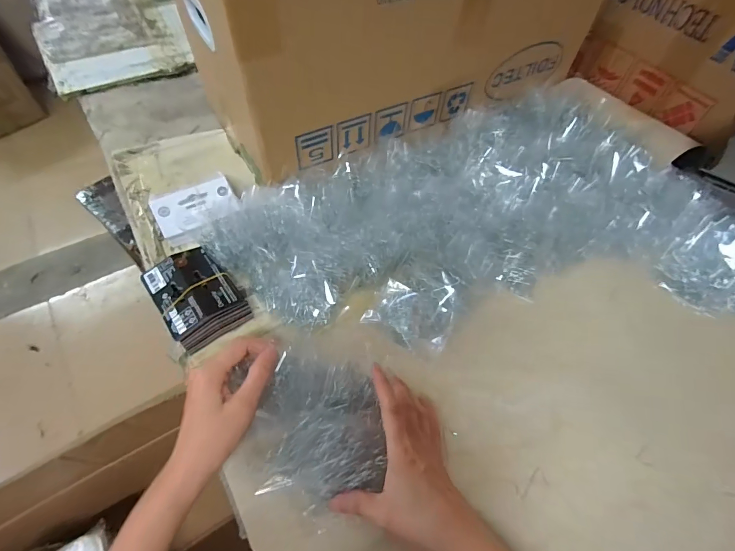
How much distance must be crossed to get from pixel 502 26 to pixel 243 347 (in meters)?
0.539

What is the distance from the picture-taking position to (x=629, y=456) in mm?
374

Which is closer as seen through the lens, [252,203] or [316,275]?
[316,275]

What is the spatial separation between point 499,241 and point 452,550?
32.8 cm

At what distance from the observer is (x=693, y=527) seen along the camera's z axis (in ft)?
1.122

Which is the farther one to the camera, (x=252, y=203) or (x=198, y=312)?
(x=252, y=203)

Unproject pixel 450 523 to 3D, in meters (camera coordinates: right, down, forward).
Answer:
(0.061, 0.183, 0.273)

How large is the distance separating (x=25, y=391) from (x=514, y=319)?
136.2cm

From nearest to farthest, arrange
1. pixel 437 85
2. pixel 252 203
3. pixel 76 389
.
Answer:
pixel 252 203 → pixel 437 85 → pixel 76 389

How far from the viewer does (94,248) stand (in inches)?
50.72

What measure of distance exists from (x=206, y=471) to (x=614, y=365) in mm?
434

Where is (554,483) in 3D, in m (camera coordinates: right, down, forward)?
(0.180, 0.200, 0.357)

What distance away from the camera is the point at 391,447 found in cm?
31.0

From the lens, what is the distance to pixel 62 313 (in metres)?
1.190

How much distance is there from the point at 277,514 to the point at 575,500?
0.276 m

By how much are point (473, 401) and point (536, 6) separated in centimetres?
53.5

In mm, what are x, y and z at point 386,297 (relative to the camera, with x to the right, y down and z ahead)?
(23, 25, 431)

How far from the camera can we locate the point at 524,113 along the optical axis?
0.582 meters

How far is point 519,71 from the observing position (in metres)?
0.598

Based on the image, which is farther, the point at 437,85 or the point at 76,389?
the point at 76,389

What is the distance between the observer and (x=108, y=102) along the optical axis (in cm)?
65.0

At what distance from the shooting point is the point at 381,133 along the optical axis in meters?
0.531

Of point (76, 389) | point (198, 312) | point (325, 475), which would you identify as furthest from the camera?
point (76, 389)
